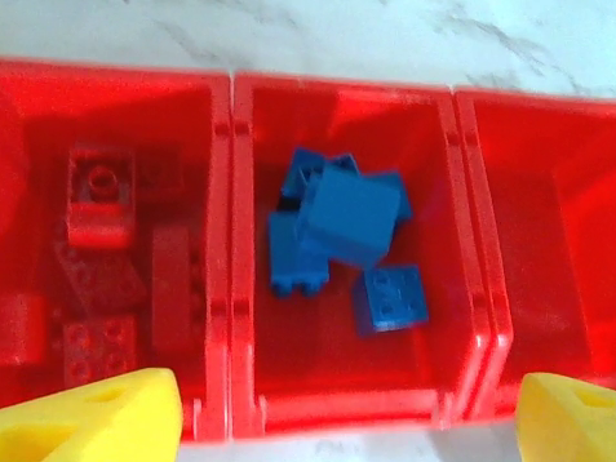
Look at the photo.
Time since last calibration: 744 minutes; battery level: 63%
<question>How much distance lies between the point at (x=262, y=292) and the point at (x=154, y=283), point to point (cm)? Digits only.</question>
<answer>6.4</answer>
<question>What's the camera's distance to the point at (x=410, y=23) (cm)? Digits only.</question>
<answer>39.6</answer>
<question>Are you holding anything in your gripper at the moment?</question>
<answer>No, nothing can be seen held between my yellow fingers.</answer>
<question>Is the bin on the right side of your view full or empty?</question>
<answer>It looks empty</answer>
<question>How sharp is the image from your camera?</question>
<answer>Somewhat blurry</answer>
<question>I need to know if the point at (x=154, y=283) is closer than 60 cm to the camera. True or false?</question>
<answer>True</answer>
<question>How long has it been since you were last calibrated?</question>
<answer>744 minutes</answer>
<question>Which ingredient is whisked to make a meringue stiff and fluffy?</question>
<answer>Egg whites</answer>
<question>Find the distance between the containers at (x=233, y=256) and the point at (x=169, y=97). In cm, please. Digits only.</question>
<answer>9.4</answer>
